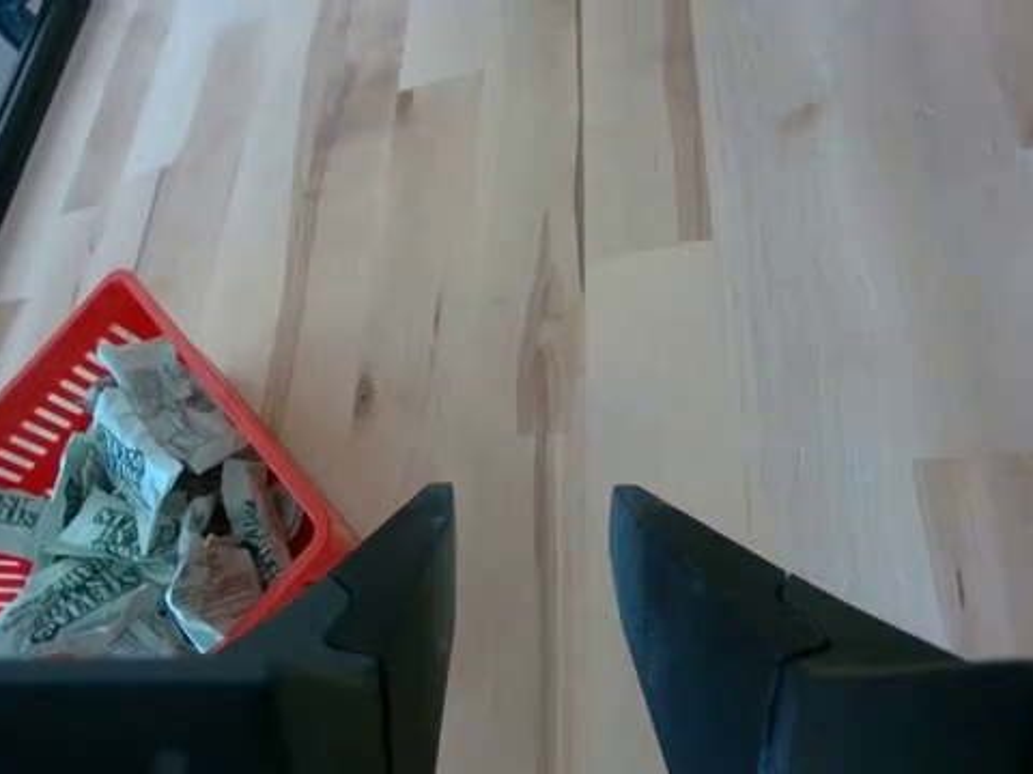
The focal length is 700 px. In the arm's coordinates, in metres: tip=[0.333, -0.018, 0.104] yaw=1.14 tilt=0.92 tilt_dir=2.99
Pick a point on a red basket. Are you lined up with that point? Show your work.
Red basket: at (7, 450)
Going straight down, the gripper lands at: (636, 633)
Gap right in the picture ≈ -0.220 m
Gap up in the picture ≈ 0.073 m
Picture right, in the arm's axes = (cos(yaw), sin(yaw)) = (cos(1.14), sin(1.14)) = (0.418, 0.909)
Picture up, in the arm's axes = (-sin(yaw), cos(yaw)) = (-0.909, 0.418)
Move = gap right · picture right + gap up · picture up = -0.220 · (0.418, 0.909) + 0.073 · (-0.909, 0.418) = (-0.158, -0.169) m
New position = tip + move = (0.333, -0.018) + (-0.158, -0.169) = (0.175, -0.187) m
Length of the move = √((-0.158)² + (-0.169)²) = 0.231 m
Lined up (within 0.02 m)? 0.231 ≥ 0.02, so no
